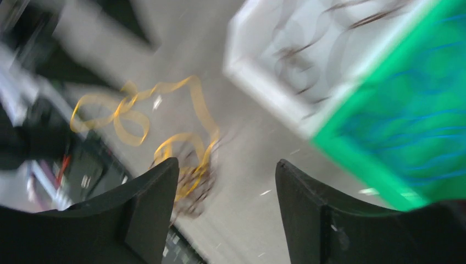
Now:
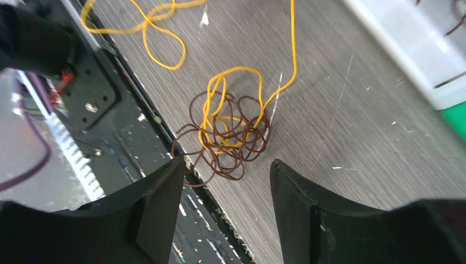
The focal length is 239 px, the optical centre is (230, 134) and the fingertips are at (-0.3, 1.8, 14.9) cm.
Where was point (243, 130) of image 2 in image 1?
[197, 175]
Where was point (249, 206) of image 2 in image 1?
[211, 236]
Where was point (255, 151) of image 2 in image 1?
[205, 191]
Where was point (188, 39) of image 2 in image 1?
[146, 120]
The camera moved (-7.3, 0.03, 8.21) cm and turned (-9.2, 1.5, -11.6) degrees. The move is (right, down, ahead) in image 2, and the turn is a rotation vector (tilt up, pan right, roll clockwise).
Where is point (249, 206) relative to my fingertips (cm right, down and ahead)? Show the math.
Match in image 1: (211, 236)
Lens distortion: small
Without the rotation = (211, 236) rotated by (9.2, -1.5, 11.6) degrees = (190, 188)
Shift in x = 190 - 249 = -59 px
Pixels from centre = 190 - 230 = -40 px
Depth = (focal length * move right - pixels from centre * move ahead) / shift = (239 * (-7.3) - (-40) * 8.21) / (-59) = (-1744.7 - (-328.4)) / (-59) = -1416.3 / (-59) = 24.0 cm
Right of the camera = (x - centre x) * depth / focal length = (249 - 230) * 24.0 / 239 = 1.9 cm
Down from the camera = (y - centre y) * depth / focal length = (206 - 134) * 24.0 / 239 = 7.2 cm
Offset = (right, down, depth) - fingertips = (1.9, 7.2, 24.0) - (-0.3, 1.8, 14.9) = (2.2, 5.4, 9.1) cm
Between the fingers? no
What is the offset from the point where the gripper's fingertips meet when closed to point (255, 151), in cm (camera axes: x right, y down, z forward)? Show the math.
Match in image 1: (205, 191)
Lens distortion: small
Without the rotation = (205, 191) rotated by (9.2, -1.5, 11.6) degrees = (192, 145)
Shift in x = 192 - 255 = -63 px
Pixels from centre = 192 - 230 = -38 px
Depth = (focal length * move right - pixels from centre * move ahead) / shift = (239 * (-7.3) - (-38) * 8.21) / (-63) = (-1744.7 - (-311.98)) / (-63) = -1432.72 / (-63) = 22.7 cm
Right of the camera = (x - centre x) * depth / focal length = (255 - 230) * 22.7 / 239 = 2.4 cm
Down from the camera = (y - centre y) * depth / focal length = (151 - 134) * 22.7 / 239 = 1.6 cm
Offset = (right, down, depth) - fingertips = (2.4, 1.6, 22.7) - (-0.3, 1.8, 14.9) = (2.7, -0.2, 7.8) cm
Between the fingers? no
